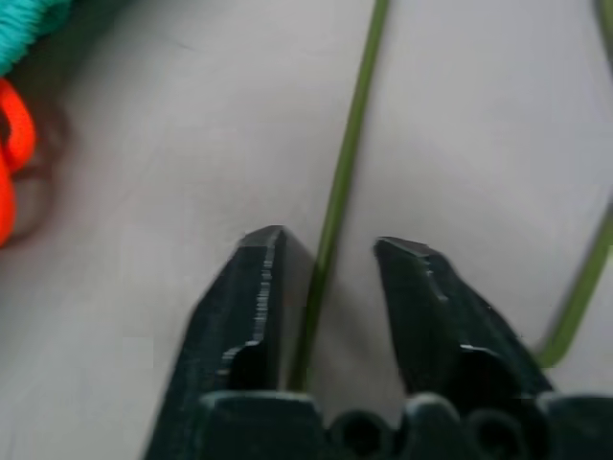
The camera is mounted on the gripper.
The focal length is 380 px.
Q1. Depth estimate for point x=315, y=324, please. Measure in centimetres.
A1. About 9.6 centimetres from the camera.

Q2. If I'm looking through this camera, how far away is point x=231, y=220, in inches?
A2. I'd say 4.2 inches.

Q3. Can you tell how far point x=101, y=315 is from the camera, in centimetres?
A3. 9.7 centimetres.

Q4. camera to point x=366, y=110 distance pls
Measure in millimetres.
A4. 112 millimetres or so.

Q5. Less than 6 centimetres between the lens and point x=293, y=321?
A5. no

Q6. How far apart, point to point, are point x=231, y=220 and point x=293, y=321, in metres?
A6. They're about 0.033 metres apart.

